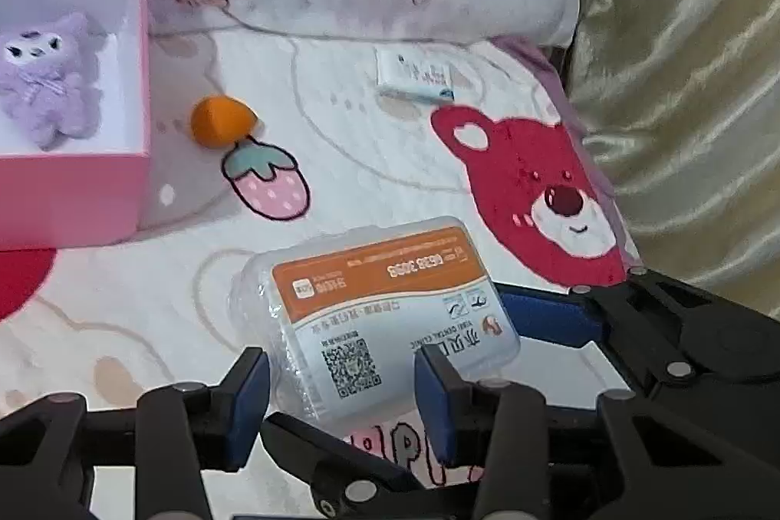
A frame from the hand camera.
Prompt: Which side edge of the image is the purple plush not nearer to than the orange ball, right or left?
Response: right

Prompt: Starting at the orange ball in the picture, which horizontal direction leads toward the purple plush, right or left?
Response: left

Prompt: If the right half of the photo were blacked out, could you still see the pink box at column 10, row 195?
Response: yes

Prompt: Does a rightward nudge carry the pink box at column 10, row 195 toward the centre or away from the centre of the image?
Response: toward the centre

